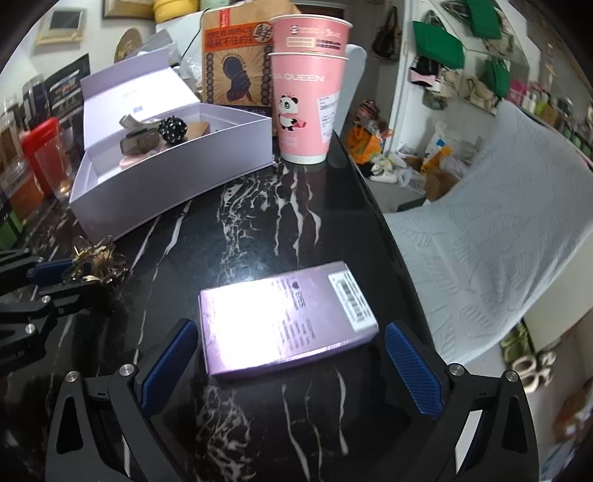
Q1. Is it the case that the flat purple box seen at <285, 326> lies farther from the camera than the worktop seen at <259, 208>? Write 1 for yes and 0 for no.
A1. 0

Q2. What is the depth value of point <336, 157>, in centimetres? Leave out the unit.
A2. 27.9

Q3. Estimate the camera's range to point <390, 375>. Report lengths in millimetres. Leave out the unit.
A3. 106

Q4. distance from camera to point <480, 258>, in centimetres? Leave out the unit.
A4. 44.0

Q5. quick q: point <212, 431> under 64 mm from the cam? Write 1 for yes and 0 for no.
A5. 0

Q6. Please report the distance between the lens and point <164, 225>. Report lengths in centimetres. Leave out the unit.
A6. 18.4

